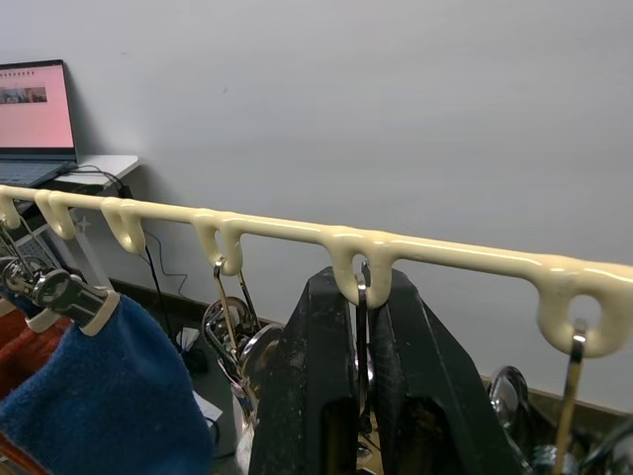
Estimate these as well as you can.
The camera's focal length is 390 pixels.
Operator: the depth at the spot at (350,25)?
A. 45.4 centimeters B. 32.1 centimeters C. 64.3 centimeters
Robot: C.
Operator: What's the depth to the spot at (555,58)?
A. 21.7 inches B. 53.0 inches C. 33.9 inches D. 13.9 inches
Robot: A.
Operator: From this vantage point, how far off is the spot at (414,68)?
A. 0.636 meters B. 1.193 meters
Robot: A.
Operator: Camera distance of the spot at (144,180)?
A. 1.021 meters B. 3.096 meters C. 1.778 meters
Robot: A.
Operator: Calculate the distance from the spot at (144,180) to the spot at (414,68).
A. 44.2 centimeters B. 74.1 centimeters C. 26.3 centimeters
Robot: B.
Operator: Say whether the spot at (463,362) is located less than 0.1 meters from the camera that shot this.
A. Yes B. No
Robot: A.
